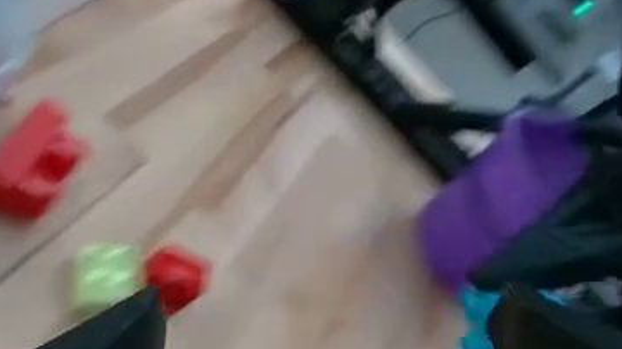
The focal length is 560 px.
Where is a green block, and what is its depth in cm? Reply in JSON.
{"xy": [107, 280], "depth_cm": 29.8}
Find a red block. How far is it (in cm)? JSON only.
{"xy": [19, 180], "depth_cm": 28.6}
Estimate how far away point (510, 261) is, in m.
0.18
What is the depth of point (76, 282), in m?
0.29
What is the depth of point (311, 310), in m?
0.41
